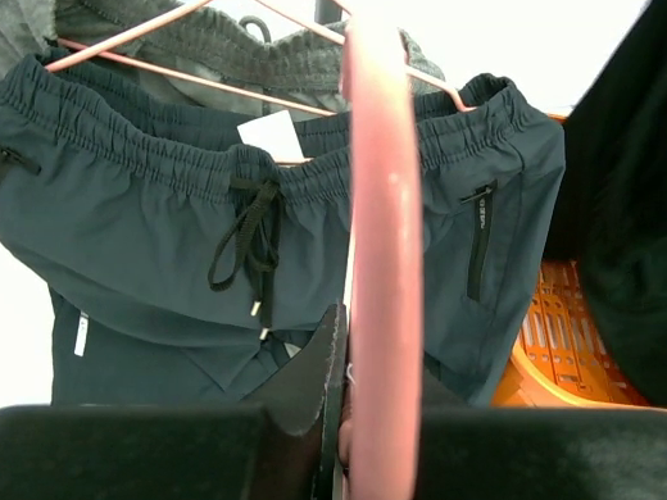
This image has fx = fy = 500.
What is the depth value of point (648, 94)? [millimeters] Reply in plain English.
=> The depth of point (648, 94) is 424 mm.
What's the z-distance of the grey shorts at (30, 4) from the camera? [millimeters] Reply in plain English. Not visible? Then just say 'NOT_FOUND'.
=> In camera coordinates, the grey shorts at (30, 4) has a depth of 306 mm.
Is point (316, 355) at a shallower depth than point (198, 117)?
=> yes
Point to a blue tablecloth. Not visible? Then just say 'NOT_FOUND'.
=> NOT_FOUND
